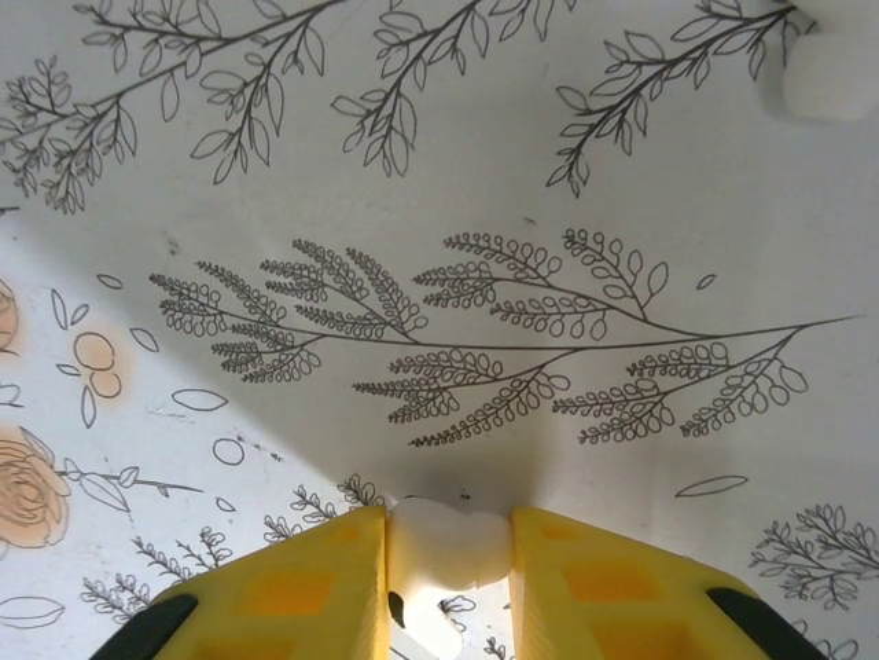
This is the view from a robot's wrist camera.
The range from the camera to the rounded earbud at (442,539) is 8.8 cm.
